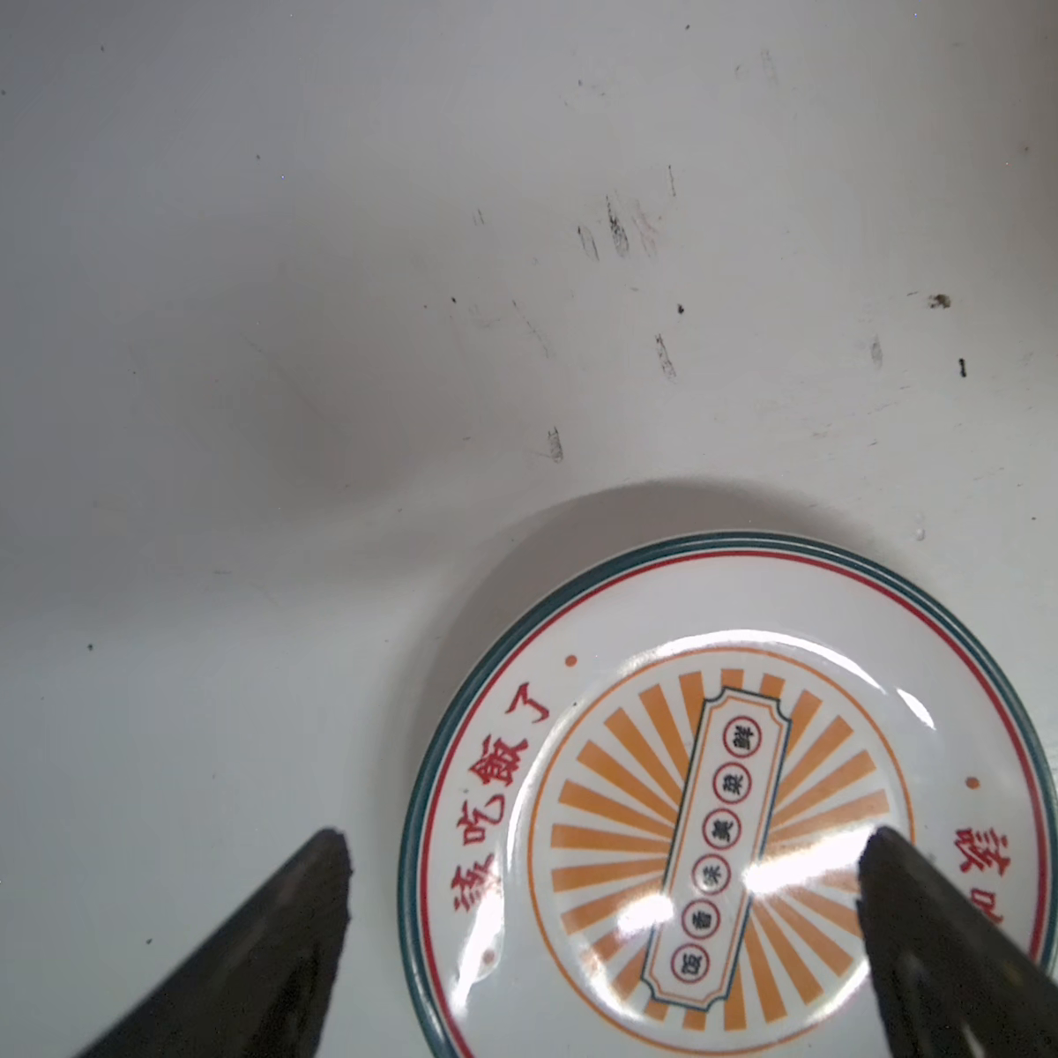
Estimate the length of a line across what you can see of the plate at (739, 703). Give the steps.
Real size ≈ 17.3 cm
Edges: (413, 795), (1053, 795)
Size in the image = 1053 - 413 = 640 px
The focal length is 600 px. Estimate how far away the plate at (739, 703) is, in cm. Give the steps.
Distance = focal length · real size / size in the image = 600 · 17.3 / 640 = 16.2 cm
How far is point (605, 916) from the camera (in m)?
0.170
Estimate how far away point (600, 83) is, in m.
0.171
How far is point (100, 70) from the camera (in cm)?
16.6
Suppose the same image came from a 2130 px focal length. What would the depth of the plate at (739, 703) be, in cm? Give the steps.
Distance = focal length · real size / size in the image = 2130 · 17.3 / 640 = 57.6 cm
